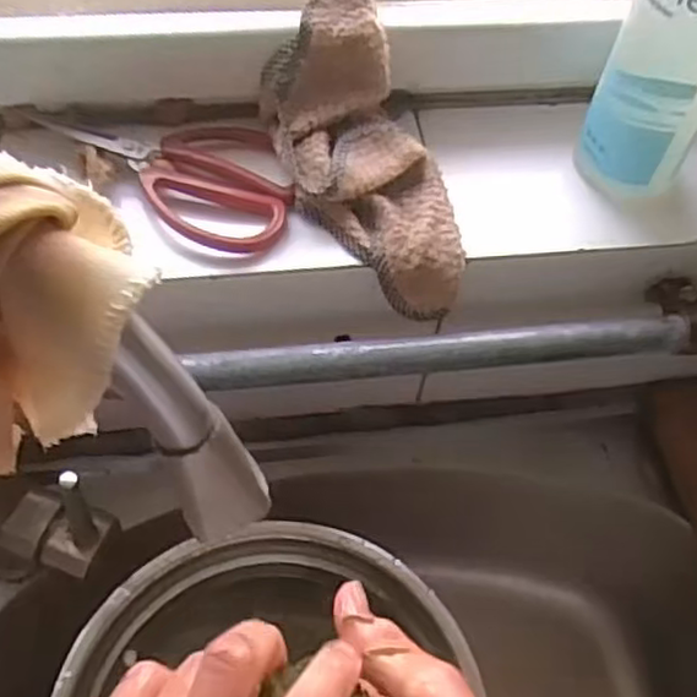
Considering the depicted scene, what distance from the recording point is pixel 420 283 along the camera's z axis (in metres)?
0.449

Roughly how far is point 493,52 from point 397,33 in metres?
0.062

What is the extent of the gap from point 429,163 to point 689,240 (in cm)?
15.8

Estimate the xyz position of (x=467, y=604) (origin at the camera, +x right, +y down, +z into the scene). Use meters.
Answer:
(0.111, 0.238, 0.768)

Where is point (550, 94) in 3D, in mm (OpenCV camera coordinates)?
(130, -163, 528)

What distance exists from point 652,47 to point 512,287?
0.183m

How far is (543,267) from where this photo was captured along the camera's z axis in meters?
0.537

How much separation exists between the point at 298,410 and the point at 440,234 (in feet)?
0.587

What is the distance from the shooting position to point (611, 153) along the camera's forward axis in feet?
1.533

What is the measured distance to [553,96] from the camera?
0.528 meters

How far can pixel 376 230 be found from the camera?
44.7cm

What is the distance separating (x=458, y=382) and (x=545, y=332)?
125 mm

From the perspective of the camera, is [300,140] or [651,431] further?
[651,431]

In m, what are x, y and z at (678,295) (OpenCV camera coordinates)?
(0.195, -0.031, 0.486)

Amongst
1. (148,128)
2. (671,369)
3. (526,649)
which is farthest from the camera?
(526,649)

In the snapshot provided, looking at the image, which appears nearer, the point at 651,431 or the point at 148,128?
the point at 148,128

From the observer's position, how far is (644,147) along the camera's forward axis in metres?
0.453

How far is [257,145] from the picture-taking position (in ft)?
1.561

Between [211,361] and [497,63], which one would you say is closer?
[211,361]

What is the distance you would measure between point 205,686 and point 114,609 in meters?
0.199

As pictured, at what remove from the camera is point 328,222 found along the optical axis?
1.486 feet

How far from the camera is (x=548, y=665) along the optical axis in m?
0.720

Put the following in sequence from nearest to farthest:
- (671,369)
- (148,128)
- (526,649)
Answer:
(148,128)
(671,369)
(526,649)
